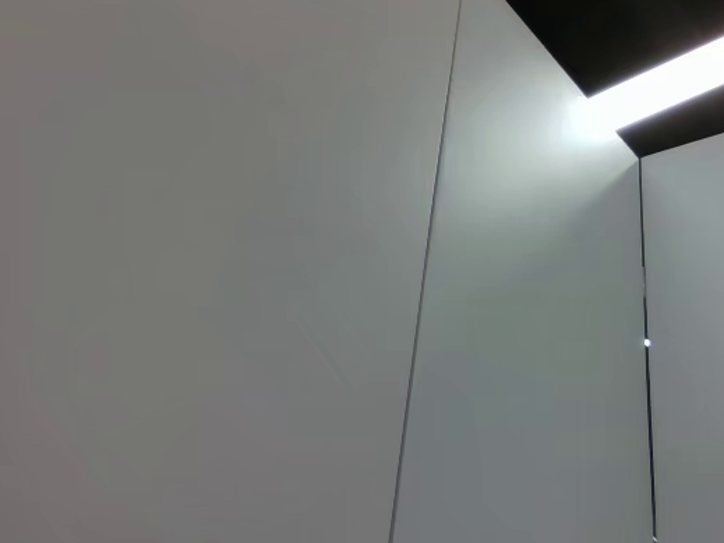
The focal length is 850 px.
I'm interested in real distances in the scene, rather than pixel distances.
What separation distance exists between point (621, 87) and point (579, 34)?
1.381 feet

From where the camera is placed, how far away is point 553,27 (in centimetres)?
306.7

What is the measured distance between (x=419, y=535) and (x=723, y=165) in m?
0.780

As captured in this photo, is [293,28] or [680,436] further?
[680,436]

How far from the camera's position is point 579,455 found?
35.68 inches

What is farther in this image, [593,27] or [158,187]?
[593,27]

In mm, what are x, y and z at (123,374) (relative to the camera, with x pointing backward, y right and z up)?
(-497, -139, -60)

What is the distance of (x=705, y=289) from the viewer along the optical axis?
1.127 m

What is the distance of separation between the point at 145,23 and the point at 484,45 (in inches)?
18.42

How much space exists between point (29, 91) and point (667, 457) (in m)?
0.870

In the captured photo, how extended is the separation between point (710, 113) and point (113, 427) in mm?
2989

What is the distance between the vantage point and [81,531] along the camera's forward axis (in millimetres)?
457

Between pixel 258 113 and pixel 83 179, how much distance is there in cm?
16.7

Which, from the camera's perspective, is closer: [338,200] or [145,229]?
[145,229]

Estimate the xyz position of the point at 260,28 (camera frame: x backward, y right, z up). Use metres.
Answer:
(-0.655, -0.078, 0.185)

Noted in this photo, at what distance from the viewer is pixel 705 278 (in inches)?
44.67

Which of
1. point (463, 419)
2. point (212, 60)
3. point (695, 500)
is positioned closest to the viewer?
point (212, 60)

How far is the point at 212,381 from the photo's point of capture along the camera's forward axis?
54.5 centimetres

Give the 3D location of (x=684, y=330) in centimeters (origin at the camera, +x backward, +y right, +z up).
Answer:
(-112.4, 42.5, -7.8)

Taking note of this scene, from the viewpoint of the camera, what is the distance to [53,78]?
50.5 cm

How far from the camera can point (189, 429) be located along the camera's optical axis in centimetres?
52.3

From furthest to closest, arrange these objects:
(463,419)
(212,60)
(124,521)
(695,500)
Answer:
(695,500)
(463,419)
(212,60)
(124,521)

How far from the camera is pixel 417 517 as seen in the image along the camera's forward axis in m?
0.672
